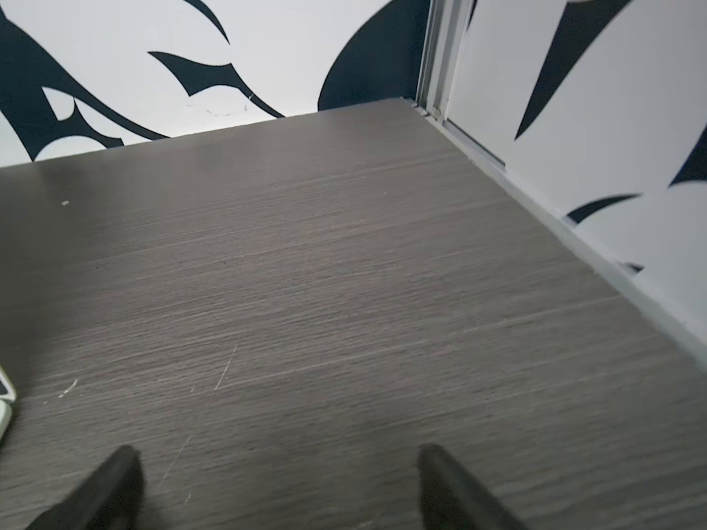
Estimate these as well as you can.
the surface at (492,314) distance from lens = 230 mm
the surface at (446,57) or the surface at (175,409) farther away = The surface at (446,57)
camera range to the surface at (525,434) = 179 mm
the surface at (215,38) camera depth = 372 mm
